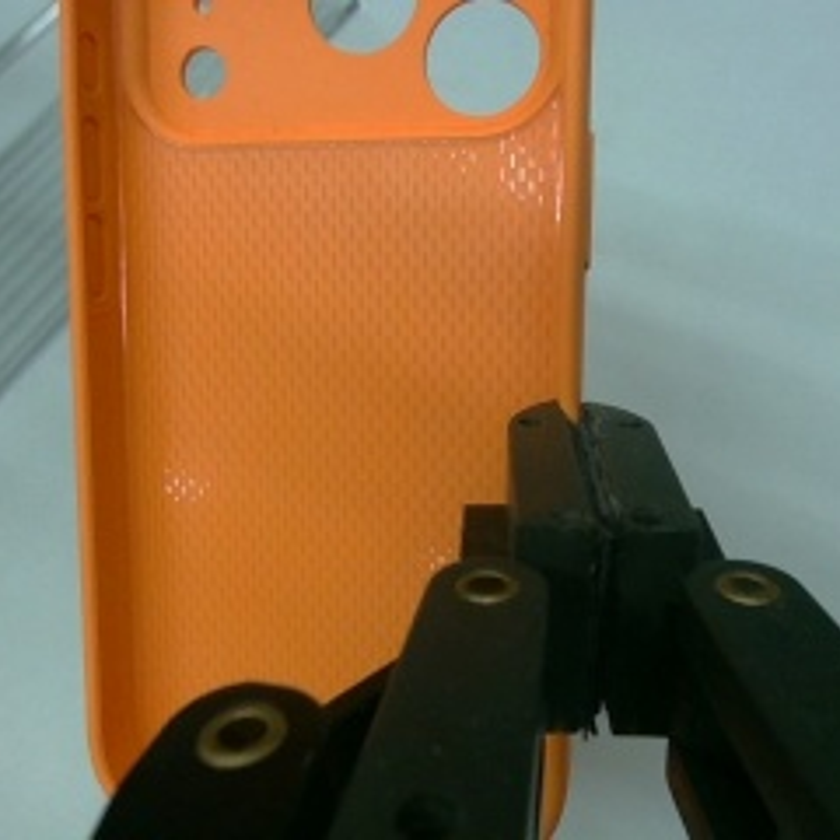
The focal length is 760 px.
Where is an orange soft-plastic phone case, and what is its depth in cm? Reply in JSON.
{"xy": [327, 229], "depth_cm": 9.8}
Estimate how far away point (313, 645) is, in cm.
10.5
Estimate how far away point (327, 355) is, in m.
0.100
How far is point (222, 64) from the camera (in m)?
0.100
